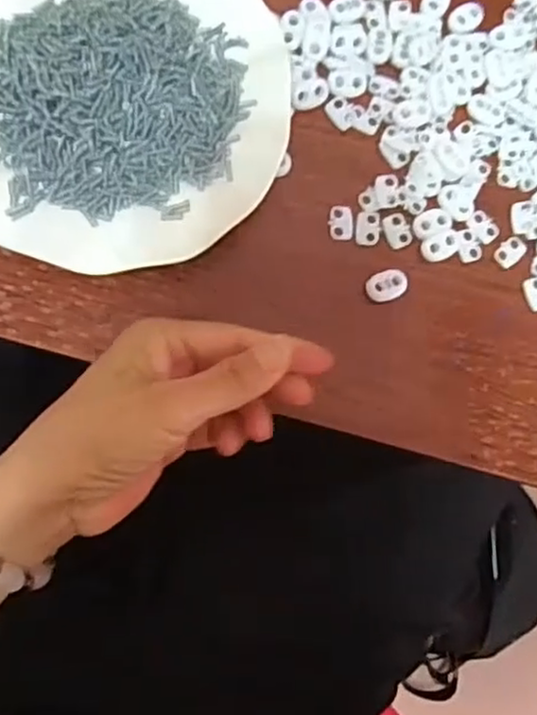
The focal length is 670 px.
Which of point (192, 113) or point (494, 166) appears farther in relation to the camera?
point (494, 166)

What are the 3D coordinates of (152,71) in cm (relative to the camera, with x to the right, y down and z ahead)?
(-6.1, -15.0, 35.2)

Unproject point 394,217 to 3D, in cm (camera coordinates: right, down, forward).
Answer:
(7.0, -7.8, 37.4)

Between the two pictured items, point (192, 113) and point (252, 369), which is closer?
point (252, 369)

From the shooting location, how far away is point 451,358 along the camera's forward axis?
1.208ft

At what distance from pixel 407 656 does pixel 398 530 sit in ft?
0.286

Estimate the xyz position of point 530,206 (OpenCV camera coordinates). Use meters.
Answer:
(0.151, -0.087, 0.385)

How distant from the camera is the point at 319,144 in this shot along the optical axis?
376mm

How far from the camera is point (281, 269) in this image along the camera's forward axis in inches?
14.04

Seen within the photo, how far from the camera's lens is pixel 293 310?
1.162 feet

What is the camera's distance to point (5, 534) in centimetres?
26.0

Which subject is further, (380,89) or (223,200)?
(380,89)

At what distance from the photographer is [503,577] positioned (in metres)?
0.840

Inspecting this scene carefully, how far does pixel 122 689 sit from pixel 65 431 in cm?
17.2

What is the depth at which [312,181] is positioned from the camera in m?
0.371

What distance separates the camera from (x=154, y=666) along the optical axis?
14.26 inches

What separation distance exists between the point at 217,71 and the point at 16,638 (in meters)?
0.316

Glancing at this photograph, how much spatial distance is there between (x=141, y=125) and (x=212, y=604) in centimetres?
27.0

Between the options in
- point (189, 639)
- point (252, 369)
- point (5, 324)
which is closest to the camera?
point (252, 369)

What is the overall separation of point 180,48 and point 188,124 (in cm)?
4.3

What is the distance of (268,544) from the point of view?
410 millimetres

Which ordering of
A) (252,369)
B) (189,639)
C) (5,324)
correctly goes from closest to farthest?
(252,369)
(5,324)
(189,639)

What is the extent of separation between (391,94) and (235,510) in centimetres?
26.1
